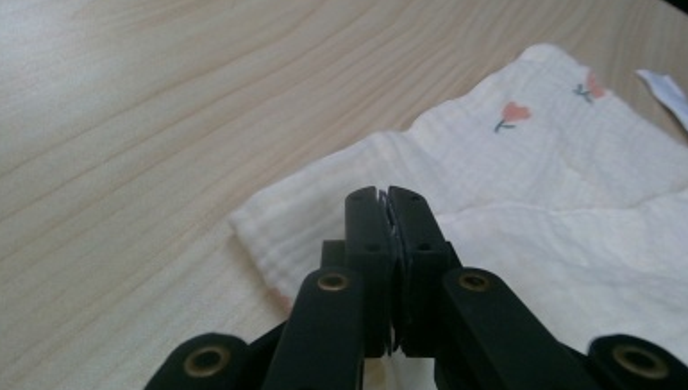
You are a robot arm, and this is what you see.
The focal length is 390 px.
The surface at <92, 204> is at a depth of 11.7 centimetres.
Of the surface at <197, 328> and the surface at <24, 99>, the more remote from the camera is the surface at <24, 99>.
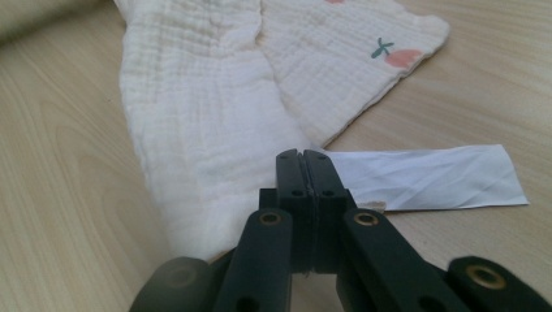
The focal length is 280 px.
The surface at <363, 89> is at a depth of 15.8 centimetres.
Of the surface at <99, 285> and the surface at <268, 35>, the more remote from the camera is the surface at <268, 35>.
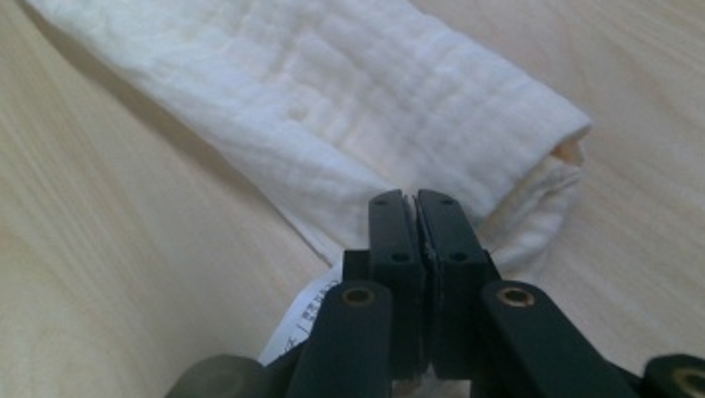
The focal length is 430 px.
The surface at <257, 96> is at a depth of 13.5 centimetres.
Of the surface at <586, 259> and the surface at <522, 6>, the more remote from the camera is the surface at <522, 6>.
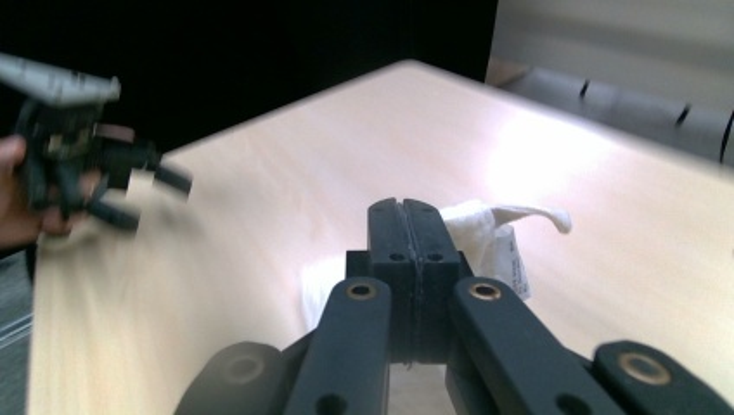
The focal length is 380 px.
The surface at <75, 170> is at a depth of 34.6 centimetres.
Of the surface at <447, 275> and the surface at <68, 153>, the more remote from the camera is the surface at <68, 153>.
